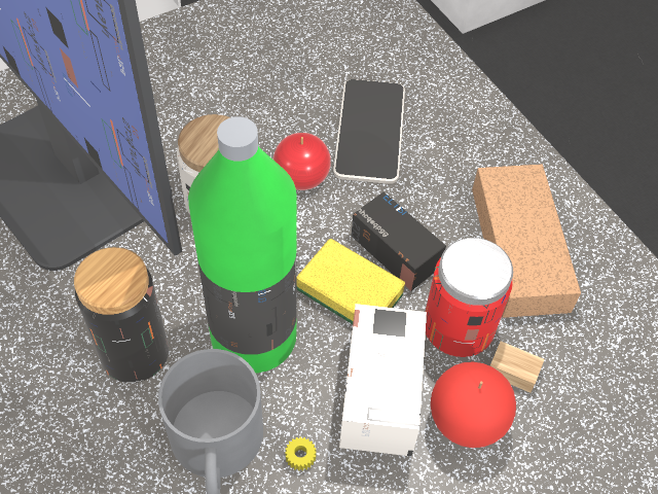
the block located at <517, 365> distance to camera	88.9 cm
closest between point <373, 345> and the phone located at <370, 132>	point <373, 345>
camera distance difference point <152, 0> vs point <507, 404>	150.5 cm
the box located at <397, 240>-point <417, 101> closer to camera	the box located at <397, 240>
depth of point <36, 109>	107.4 cm
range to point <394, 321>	86.0 cm
